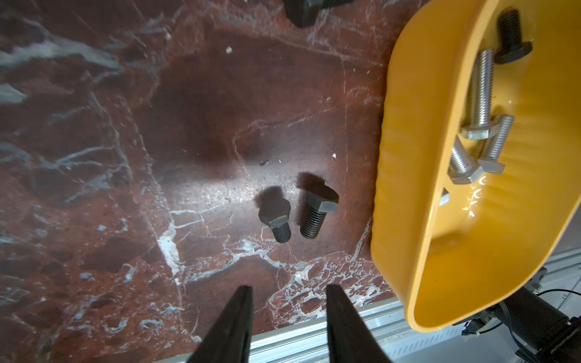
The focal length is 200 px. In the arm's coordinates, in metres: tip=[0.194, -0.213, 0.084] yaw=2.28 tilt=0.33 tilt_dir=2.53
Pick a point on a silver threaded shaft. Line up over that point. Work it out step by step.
Silver threaded shaft: at (485, 58)
Spot straight below the gripper: (264, 226)
Offset right in the picture ≈ 0.174 m
Offset up in the picture ≈ 0.103 m
Picture right, in the arm's axes = (cos(yaw), sin(yaw)) = (cos(2.28), sin(2.28)) = (-0.651, 0.759)
Picture up, in the arm's axes = (-sin(yaw), cos(yaw)) = (-0.759, -0.651)
Move = offset right × picture right + offset up × picture up = 0.174 × (-0.651, 0.759) + 0.103 × (-0.759, -0.651) = (-0.191, 0.065) m
New position = tip + move = (0.194, -0.213) + (-0.191, 0.065) = (0.003, -0.148) m
Length of the move = √((-0.191)² + 0.065²) = 0.202 m
Lined up before moving (within 0.02 m)? 0.202 ≥ 0.02, so no
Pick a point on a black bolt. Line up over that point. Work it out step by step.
Black bolt: at (515, 49)
Spot straight below the gripper: (264, 226)
Offset right in the picture ≈ 0.199 m
Offset up in the picture ≈ 0.110 m
Picture right, in the arm's axes = (cos(yaw), sin(yaw)) = (cos(2.28), sin(2.28)) = (-0.651, 0.759)
Picture up, in the arm's axes = (-sin(yaw), cos(yaw)) = (-0.759, -0.651)
Move = offset right × picture right + offset up × picture up = 0.199 × (-0.651, 0.759) + 0.110 × (-0.759, -0.651) = (-0.213, 0.079) m
New position = tip + move = (0.194, -0.213) + (-0.213, 0.079) = (-0.019, -0.134) m
Length of the move = √((-0.213)² + 0.079²) = 0.227 m
Lined up before moving (within 0.02 m)? 0.227 ≥ 0.02, so no
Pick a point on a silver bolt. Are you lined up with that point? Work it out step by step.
Silver bolt: at (493, 146)
Spot straight below the gripper: (264, 226)
Offset right in the picture ≈ 0.216 m
Offset up in the picture ≈ 0.038 m
Picture right, in the arm's axes = (cos(yaw), sin(yaw)) = (cos(2.28), sin(2.28)) = (-0.651, 0.759)
Picture up, in the arm's axes = (-sin(yaw), cos(yaw)) = (-0.759, -0.651)
Move = offset right × picture right + offset up × picture up = 0.216 × (-0.651, 0.759) + 0.038 × (-0.759, -0.651) = (-0.169, 0.139) m
New position = tip + move = (0.194, -0.213) + (-0.169, 0.139) = (0.025, -0.074) m
Length of the move = √((-0.169)² + 0.139²) = 0.219 m
Lined up (within 0.02 m)? 0.219 ≥ 0.02, so no
